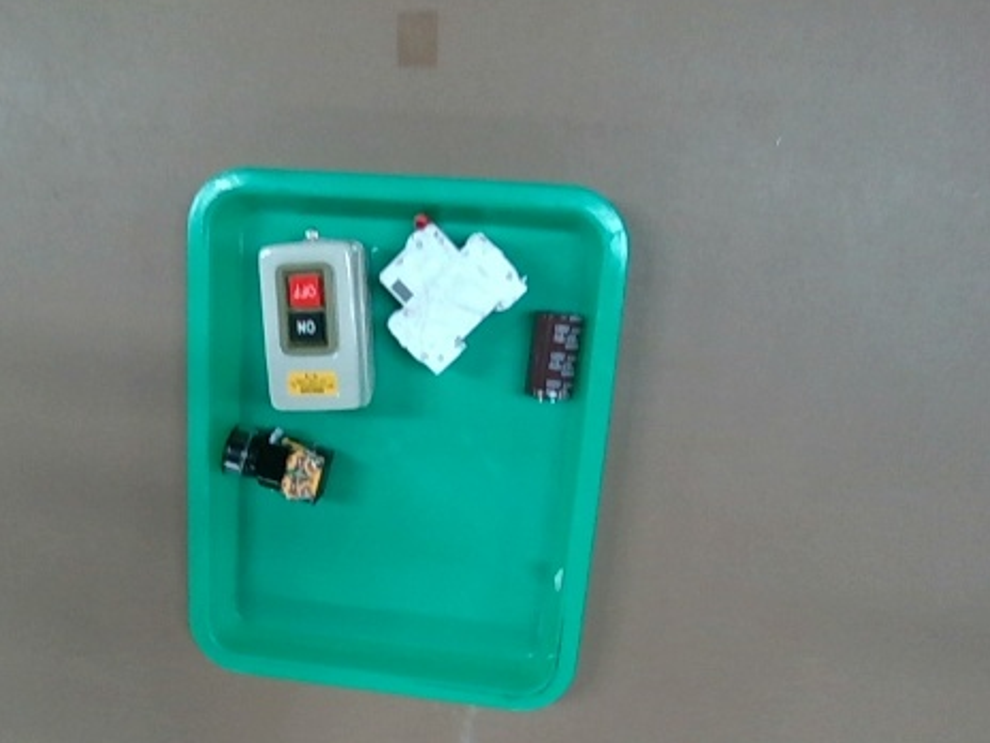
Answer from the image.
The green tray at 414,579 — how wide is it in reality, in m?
0.26 meters.
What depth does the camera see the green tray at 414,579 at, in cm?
57 centimeters.
